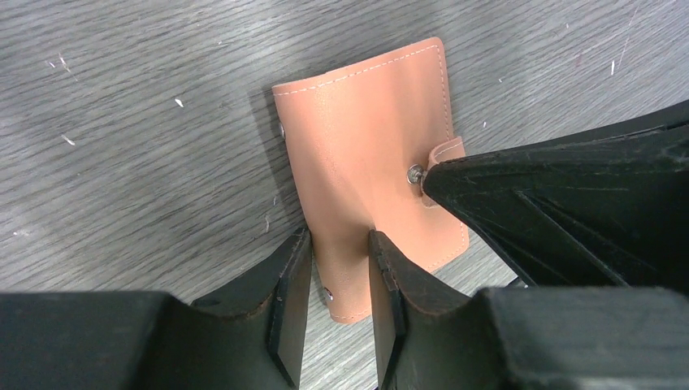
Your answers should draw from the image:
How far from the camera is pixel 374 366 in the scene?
0.189 m

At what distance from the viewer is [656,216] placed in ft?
0.300

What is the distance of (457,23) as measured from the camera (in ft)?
0.531

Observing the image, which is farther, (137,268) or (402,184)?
(402,184)

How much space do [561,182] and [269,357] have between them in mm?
95

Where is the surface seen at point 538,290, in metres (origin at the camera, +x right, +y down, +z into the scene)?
(0.019, 0.009, 0.035)

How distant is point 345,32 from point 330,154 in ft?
0.171

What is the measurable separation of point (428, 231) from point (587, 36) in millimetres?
154

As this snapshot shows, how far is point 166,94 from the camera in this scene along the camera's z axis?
0.386 feet

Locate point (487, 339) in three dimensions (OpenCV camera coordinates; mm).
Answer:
(14, 14, 33)

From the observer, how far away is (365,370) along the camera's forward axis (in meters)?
0.187

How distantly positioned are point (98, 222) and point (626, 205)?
0.532 feet

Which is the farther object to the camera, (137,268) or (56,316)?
(137,268)

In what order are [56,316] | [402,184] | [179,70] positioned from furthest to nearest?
[402,184]
[179,70]
[56,316]

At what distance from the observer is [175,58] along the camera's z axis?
116 mm

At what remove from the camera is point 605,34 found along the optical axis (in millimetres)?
210

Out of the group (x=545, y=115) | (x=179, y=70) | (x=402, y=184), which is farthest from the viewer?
(x=545, y=115)

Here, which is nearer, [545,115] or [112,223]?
[112,223]

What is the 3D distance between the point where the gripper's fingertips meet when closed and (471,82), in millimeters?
103

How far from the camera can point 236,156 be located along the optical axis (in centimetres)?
13.2

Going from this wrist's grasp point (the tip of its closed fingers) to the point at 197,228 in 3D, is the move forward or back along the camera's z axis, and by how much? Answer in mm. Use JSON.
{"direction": "back", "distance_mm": 18}

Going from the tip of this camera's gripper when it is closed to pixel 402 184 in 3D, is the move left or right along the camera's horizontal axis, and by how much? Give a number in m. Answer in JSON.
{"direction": "right", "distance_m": 0.028}

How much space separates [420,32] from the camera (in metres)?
0.154

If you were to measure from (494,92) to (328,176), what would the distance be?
0.108 metres

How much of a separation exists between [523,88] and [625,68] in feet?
0.313

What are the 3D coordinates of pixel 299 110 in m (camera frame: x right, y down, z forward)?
(-0.015, -0.029, 0.120)

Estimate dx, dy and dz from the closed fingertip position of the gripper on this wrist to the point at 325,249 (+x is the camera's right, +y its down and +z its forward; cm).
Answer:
(-0.5, 0.4, -0.6)
